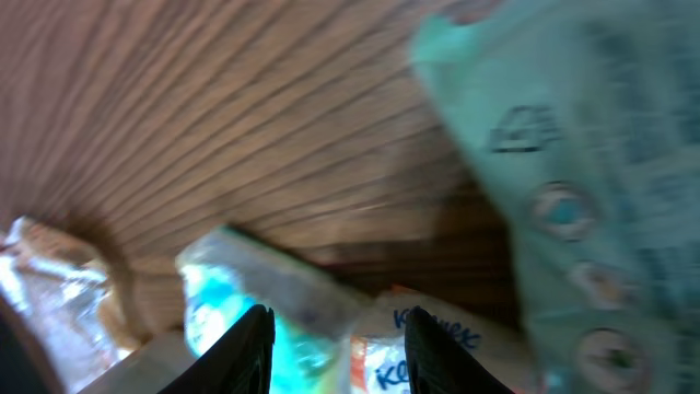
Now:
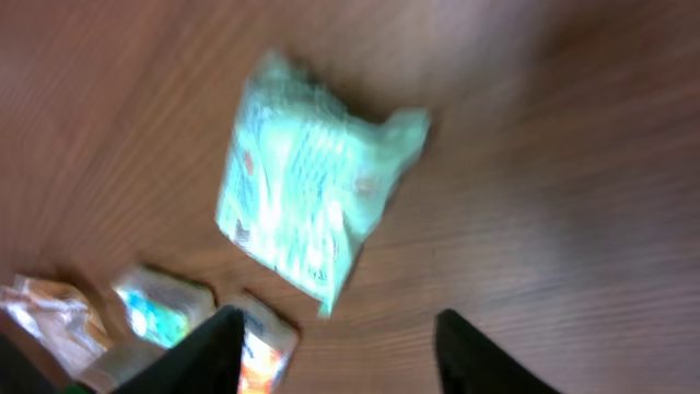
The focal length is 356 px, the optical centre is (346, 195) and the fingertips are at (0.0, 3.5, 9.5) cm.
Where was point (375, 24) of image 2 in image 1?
out of view
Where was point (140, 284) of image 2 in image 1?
[228, 258]
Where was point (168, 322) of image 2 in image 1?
[287, 348]
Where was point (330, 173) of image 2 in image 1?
out of view
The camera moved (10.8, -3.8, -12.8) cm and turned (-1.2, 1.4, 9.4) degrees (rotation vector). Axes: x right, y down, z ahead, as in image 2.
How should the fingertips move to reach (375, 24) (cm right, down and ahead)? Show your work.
Same point in image 1: out of view, so can't triangulate
Depth ~ 13.3 cm
Right of the camera = (x - centre x) * depth / focal length = (375 - 346) * 13.3 / 356 = 1.1 cm
Down from the camera = (y - centre y) * depth / focal length = (24 - 195) * 13.3 / 356 = -6.4 cm
Offset = (right, down, depth) - fingertips = (1.1, -6.4, 13.3) - (0.0, 3.5, 9.5) = (1.1, -9.9, 3.8) cm
Would closing now pinch that exact spot? no
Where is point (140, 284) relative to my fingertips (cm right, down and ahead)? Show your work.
Same point in image 1: (228, 258)
Lens distortion: small
Without the rotation = (228, 258) rotated by (1.2, -1.4, -9.4) degrees = (230, 270)
Shift in x = 230 - 140 = 90 px
Pixels from centre = 230 - 346 = -116 px
Depth = (focal length * move right - pixels from centre * move ahead) / shift = (356 * 10.8 - (-116) * (-12.8)) / 90 = (3844.8 - 1484.8) / 90 = 2360 / 90 = 26.2 cm
Right of the camera = (x - centre x) * depth / focal length = (140 - 346) * 26.2 / 356 = -15.2 cm
Down from the camera = (y - centre y) * depth / focal length = (284 - 195) * 26.2 / 356 = 6.5 cm
Offset = (right, down, depth) - fingertips = (-15.2, 6.5, 26.2) - (0.0, 3.5, 9.5) = (-15.2, 3.0, 16.7) cm
Would closing now pinch that exact spot? no
